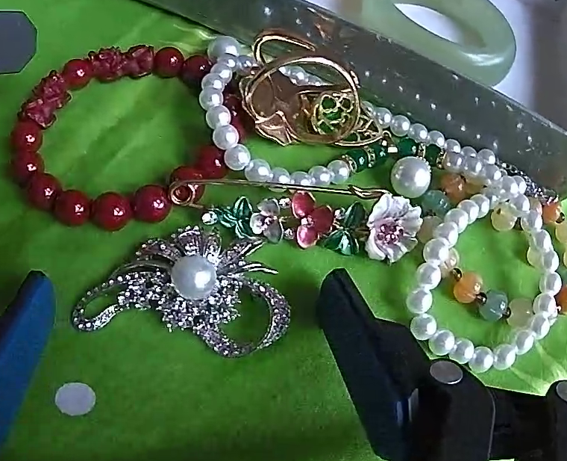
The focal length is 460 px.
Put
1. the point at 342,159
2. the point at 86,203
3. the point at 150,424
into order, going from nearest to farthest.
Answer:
the point at 150,424, the point at 86,203, the point at 342,159

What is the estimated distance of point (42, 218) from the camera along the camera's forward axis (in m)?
0.127

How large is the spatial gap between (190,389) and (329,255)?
0.056 m

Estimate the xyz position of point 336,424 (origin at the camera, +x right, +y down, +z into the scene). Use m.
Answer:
(0.016, 0.051, 0.114)

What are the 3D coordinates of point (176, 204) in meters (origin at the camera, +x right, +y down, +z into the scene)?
(-0.031, -0.008, 0.133)

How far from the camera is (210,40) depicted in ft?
0.588

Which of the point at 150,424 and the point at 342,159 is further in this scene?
the point at 342,159

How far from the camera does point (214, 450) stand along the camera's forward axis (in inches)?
4.14

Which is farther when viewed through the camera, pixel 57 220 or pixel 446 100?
pixel 446 100

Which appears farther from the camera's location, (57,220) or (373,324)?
(57,220)

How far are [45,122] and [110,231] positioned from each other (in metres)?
0.048

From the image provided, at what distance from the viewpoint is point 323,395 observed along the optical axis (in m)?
0.117

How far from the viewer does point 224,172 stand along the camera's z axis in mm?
141

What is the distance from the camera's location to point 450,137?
0.167 m

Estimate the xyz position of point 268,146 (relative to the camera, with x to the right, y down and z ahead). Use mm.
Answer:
(-5, -28, 155)

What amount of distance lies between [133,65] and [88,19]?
0.162 feet

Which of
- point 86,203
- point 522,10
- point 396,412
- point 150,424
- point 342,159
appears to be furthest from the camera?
point 522,10

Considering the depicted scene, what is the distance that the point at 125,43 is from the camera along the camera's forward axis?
0.563 ft

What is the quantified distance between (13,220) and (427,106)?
0.486 ft

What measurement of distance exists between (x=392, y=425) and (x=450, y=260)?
70mm

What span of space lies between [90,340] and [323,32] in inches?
5.06

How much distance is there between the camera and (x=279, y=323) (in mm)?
125

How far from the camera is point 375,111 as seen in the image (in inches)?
6.52
